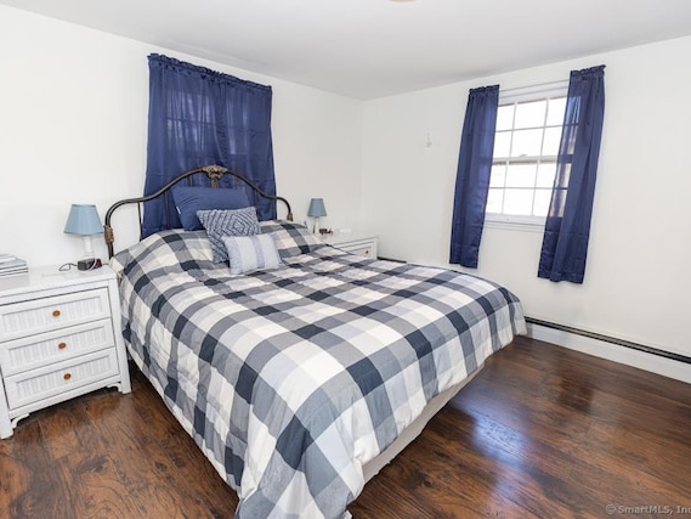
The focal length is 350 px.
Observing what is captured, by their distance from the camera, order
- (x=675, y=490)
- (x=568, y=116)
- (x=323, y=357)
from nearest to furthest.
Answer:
(x=323, y=357) → (x=675, y=490) → (x=568, y=116)

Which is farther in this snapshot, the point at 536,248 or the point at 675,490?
the point at 536,248

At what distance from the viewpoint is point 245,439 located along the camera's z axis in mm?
1230

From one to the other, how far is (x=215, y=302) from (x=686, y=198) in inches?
122

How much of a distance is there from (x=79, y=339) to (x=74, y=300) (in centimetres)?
23

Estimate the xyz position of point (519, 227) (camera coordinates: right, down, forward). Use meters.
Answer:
(1.55, -0.28, 3.15)

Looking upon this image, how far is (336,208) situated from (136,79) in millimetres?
2223

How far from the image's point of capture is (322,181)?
3.88 meters

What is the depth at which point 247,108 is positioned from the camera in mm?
3051

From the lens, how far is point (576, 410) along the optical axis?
211cm

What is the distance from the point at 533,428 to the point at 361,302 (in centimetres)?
120

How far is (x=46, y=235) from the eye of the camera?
7.38ft

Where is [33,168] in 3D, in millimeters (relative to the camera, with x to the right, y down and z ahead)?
(-1919, -560, 2160)

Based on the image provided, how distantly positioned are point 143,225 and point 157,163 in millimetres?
471

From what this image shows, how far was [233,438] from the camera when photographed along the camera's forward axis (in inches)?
50.2

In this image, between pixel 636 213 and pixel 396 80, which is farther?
pixel 396 80

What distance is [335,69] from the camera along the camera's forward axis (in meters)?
3.03

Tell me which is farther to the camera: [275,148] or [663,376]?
[275,148]

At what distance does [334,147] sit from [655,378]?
3425 mm

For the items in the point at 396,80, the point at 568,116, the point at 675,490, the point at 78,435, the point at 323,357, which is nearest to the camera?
the point at 323,357

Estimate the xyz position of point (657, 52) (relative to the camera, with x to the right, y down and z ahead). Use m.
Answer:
(2.12, -1.40, 2.40)

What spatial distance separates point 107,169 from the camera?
245cm

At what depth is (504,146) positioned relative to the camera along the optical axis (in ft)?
10.5
